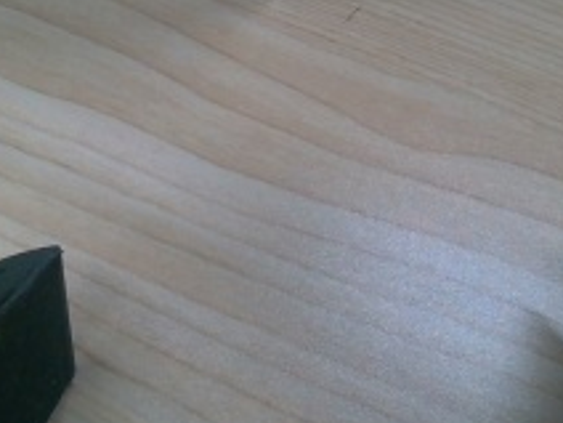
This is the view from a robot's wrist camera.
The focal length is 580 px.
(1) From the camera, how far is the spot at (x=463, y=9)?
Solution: 126 millimeters from the camera.
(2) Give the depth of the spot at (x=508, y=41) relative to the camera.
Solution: 121 millimeters.
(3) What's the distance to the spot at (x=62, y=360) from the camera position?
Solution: Roughly 77 millimeters.
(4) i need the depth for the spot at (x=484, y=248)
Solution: 97 millimeters from the camera.
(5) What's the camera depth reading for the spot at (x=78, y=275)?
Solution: Somewhere near 93 millimeters.
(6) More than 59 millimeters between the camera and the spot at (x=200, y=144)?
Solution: yep
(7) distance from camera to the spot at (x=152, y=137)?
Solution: Approximately 108 millimeters.
